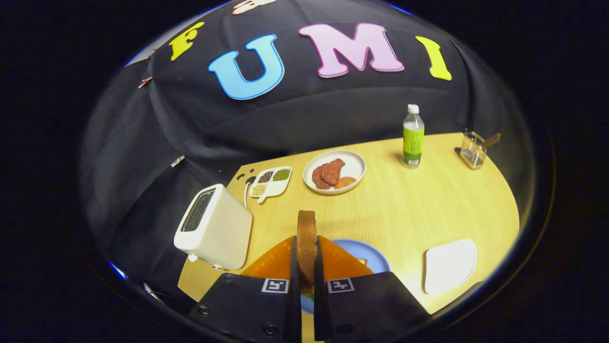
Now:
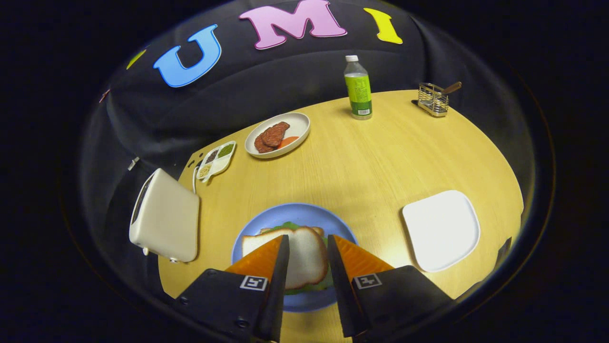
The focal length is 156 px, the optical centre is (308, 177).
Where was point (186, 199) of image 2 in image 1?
[241, 215]
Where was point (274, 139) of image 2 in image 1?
[332, 177]
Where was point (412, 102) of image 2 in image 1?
[455, 150]
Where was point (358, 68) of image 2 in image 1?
[418, 120]
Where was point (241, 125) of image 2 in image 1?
[294, 150]
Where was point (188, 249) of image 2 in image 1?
[237, 260]
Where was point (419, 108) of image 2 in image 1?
[460, 158]
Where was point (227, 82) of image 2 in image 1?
[288, 107]
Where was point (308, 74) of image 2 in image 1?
[365, 111]
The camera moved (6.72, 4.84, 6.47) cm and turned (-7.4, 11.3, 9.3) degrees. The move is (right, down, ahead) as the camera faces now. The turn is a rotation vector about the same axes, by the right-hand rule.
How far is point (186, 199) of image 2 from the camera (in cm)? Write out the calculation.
Match in image 1: (241, 215)
Lens distortion: too large to triangulate
Depth ≈ 30.6 cm
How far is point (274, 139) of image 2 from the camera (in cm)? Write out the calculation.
Match in image 1: (332, 177)
Lens distortion: too large to triangulate
Depth ≈ 40.6 cm
